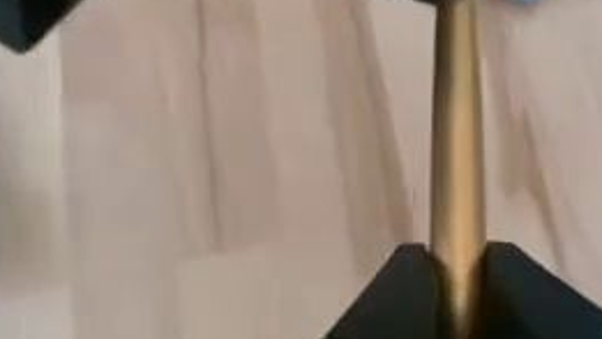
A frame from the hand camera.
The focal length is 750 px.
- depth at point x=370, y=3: 0.281 metres
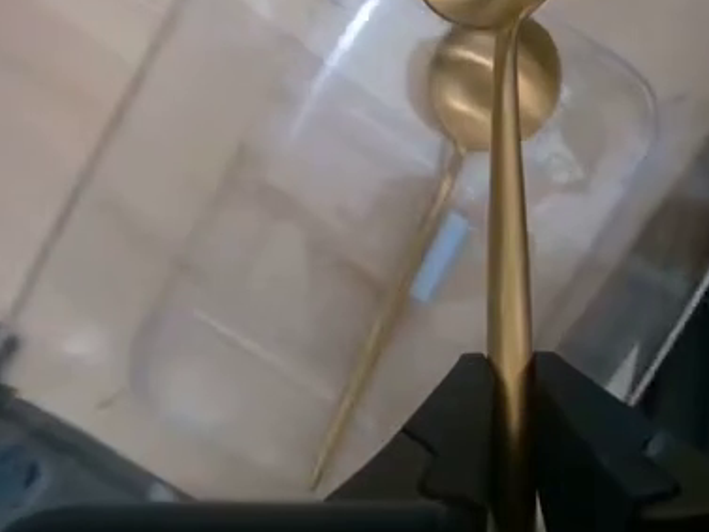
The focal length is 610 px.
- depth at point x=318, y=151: 0.250 metres
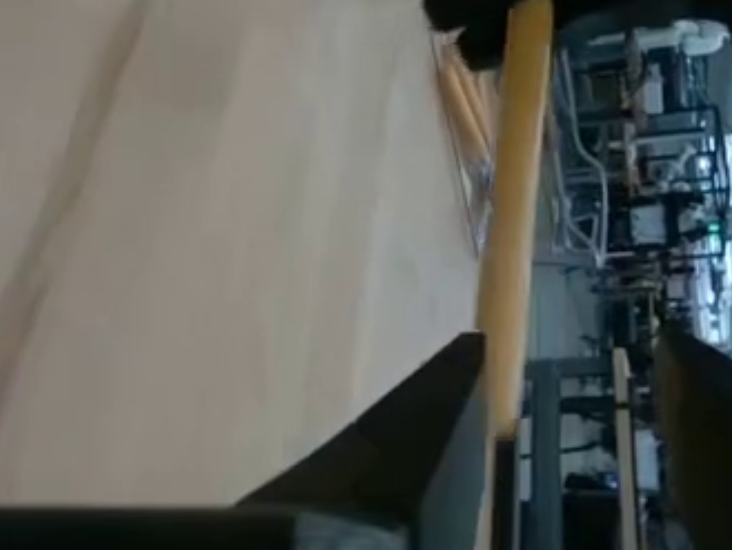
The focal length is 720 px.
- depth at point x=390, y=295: 0.427 metres
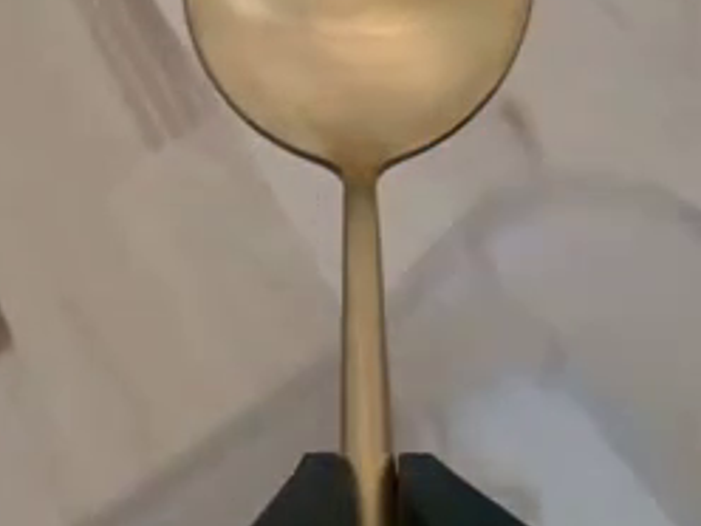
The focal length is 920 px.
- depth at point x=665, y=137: 0.268 metres
